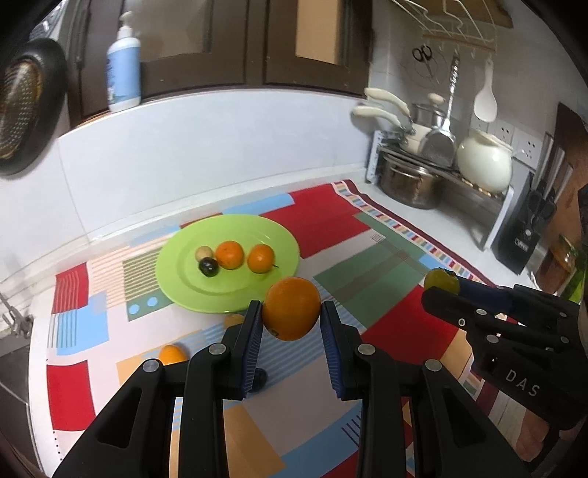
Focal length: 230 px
Prompt: Between the green plate at (287, 239) and the bench mat at (371, 272), what's the distance? Roughly is fine.
Response: Around 144 mm.

Prompt: the depth at the bench mat at (371, 272)? Roughly is fine.
Response: Approximately 335 mm.

Prompt: How far is the point at (427, 136) from the point at (383, 261)? Roughly is fine.
Response: 351 mm

Prompt: Tell me the distance from the viewpoint to the green plate at (287, 239). Roughly is fine.
Response: 360 mm from the camera.

Prompt: I'd like the distance from the camera to the point at (169, 174). Roughly is fine.
Response: It's roughly 339 mm from the lens.

